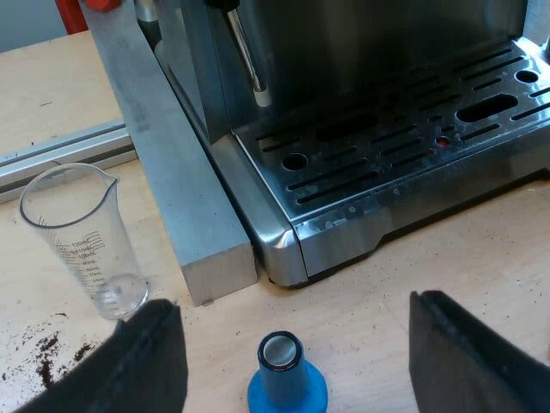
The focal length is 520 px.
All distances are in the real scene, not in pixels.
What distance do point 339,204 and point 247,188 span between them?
2.77 inches

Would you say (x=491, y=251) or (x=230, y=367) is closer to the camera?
(x=230, y=367)

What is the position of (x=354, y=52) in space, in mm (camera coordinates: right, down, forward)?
(60, -138, 431)

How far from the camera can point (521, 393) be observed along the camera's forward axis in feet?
0.249

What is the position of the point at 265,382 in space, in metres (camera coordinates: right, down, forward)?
(-0.009, 0.091, 0.293)

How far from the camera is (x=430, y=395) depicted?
10.6 cm

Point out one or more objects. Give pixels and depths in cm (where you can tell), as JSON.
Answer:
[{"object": "table", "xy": [387, 284], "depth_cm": 38.6}, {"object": "espresso machine", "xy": [387, 155], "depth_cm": 39.8}, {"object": "measuring glass", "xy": [82, 241]}, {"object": "blue tamper", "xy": [286, 379], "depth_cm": 28.2}]

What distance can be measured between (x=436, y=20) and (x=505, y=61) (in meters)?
0.077

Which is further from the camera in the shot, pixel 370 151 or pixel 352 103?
pixel 352 103

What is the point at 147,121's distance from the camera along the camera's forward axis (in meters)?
0.450

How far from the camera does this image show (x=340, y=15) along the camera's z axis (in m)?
0.404

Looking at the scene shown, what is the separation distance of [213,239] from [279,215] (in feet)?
0.161

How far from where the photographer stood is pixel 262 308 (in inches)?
14.93

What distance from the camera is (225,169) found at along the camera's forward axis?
405 millimetres

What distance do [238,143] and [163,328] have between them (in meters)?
0.329

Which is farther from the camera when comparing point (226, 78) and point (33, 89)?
point (33, 89)

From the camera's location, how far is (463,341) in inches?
3.61

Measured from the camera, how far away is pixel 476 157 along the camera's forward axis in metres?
0.391
